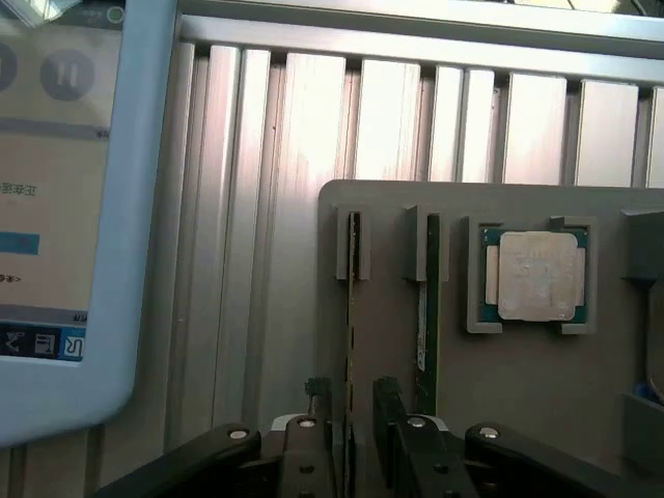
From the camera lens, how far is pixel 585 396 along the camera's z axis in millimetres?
210

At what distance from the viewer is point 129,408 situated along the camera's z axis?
211 mm

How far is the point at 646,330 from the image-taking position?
0.205 meters

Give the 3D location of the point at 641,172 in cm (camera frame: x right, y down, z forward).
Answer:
(17.0, -4.4, 22.1)

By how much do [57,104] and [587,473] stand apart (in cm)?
22.9

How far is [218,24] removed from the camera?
8.39 inches

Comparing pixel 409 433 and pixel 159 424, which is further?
pixel 159 424

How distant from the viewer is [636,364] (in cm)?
21.0

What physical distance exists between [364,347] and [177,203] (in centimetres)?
12.1

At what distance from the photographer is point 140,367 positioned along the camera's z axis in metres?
0.211

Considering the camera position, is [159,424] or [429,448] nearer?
[429,448]

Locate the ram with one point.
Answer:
(353, 301)

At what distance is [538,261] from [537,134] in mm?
72

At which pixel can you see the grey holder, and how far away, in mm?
[540, 384], 209 mm

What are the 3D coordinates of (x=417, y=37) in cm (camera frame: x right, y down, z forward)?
(4.6, -11.5, 21.6)

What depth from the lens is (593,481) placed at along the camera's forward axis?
0.257 feet

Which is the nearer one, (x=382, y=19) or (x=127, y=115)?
(x=127, y=115)

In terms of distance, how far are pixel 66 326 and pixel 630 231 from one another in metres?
0.274

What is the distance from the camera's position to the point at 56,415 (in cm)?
16.9
